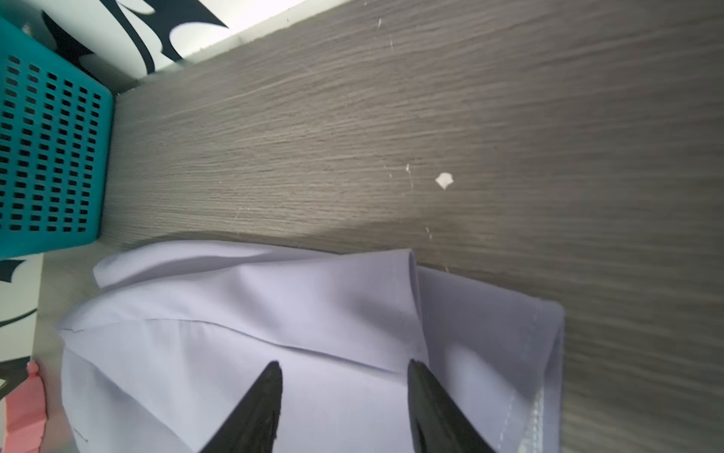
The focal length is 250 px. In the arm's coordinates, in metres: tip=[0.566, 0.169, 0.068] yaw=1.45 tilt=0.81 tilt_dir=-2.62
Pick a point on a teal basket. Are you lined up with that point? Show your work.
Teal basket: pixel (56, 107)
Where the gripper would land if lowered straight down: (370, 355)
Gap right in the image ≈ -0.364 m
Gap up in the image ≈ 0.209 m
Image right, in the arm's axes = (cos(yaw), sin(yaw)) = (cos(1.45), sin(1.45)) = (0.121, 0.993)
Image up, in the arm's axes = (-sin(yaw), cos(yaw)) = (-0.993, 0.121)
Move = gap right × image right + gap up × image up = -0.364 × (0.121, 0.993) + 0.209 × (-0.993, 0.121) = (-0.252, -0.336) m
Goal = tip + move = (0.566, 0.169) + (-0.252, -0.336) = (0.314, -0.167) m
Distance to move = √((-0.252)² + (-0.336)²) = 0.420 m
Lined up (within 0.02 m)? 0.420 ≥ 0.02, so no
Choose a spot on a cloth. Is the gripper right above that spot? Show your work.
Cloth: pixel (202, 310)
Where the gripper would land if lowered straight down: (370, 355)
Gap right in the image ≈ -0.118 m
Gap up in the image ≈ 0.012 m
Image right, in the arm's axes = (cos(yaw), sin(yaw)) = (cos(1.45), sin(1.45)) = (0.121, 0.993)
Image up, in the arm's axes = (-sin(yaw), cos(yaw)) = (-0.993, 0.121)
Move = gap right × image right + gap up × image up = -0.118 × (0.121, 0.993) + 0.012 × (-0.993, 0.121) = (-0.026, -0.116) m
Goal = tip + move = (0.566, 0.169) + (-0.026, -0.116) = (0.540, 0.053) m
Distance to move = √((-0.026)² + (-0.116)²) = 0.119 m
Lined up (within 0.02 m)? 0.119 ≥ 0.02, so no
